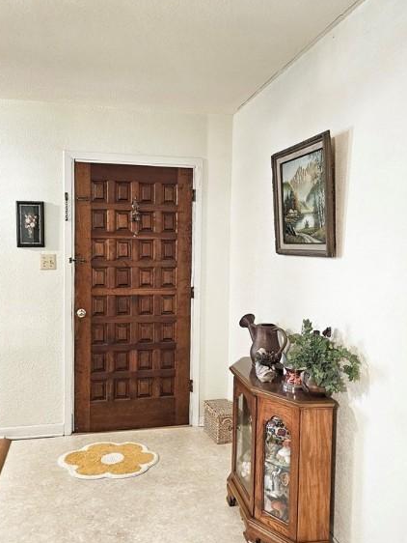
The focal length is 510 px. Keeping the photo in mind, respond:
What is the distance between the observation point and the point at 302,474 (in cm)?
223

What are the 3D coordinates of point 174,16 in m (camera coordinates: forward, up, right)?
(2.37, 1.15, -0.13)

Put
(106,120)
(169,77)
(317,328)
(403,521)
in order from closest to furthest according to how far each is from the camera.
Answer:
(403,521) → (317,328) → (169,77) → (106,120)

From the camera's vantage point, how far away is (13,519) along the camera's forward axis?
265cm

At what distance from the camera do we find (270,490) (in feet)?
7.83

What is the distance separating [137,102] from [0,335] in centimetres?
198

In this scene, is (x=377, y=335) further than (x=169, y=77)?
No

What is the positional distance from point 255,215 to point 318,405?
170 cm

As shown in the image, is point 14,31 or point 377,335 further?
point 14,31

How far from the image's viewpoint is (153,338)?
405 cm

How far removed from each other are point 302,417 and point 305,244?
908 millimetres

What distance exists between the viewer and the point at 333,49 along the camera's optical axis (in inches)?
99.4

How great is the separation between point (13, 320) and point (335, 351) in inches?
99.0

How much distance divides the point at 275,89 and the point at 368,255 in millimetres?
1527

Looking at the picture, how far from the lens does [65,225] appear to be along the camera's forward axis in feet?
12.6

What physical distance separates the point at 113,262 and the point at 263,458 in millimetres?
2039

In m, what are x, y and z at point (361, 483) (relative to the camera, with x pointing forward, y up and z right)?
(2.19, -0.91, 0.68)

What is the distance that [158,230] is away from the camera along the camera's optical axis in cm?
401

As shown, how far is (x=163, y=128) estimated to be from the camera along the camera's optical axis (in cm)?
400

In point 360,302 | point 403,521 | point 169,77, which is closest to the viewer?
point 403,521

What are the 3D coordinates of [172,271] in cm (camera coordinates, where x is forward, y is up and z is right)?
(408, 0, -25)

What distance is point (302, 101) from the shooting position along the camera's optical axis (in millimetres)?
2865

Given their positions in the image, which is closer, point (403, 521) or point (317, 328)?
point (403, 521)
